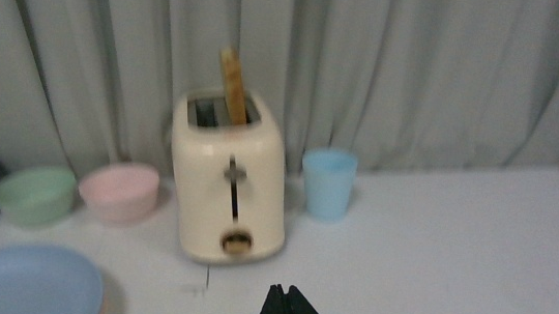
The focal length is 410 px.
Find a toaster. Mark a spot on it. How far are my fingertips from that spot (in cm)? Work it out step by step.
Where the fingertips would meet: at (265, 293), depth ≈ 10.0 cm
Toaster: at (229, 170), depth ≈ 42.9 cm
Forward = object depth - fingertip depth = 42.9 - 10.0 = 32.9 cm
Right of the fingertips ≈ -1.2 cm
Down from the fingertips ≈ -5.4 cm
Straight-line distance = √(forward² + right² + down²) = √(32.9² + (-1.2)² + (-5.4)²) = 33.4 cm
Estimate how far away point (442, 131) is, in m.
0.659
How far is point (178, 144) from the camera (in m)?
0.454
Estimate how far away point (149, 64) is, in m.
0.575
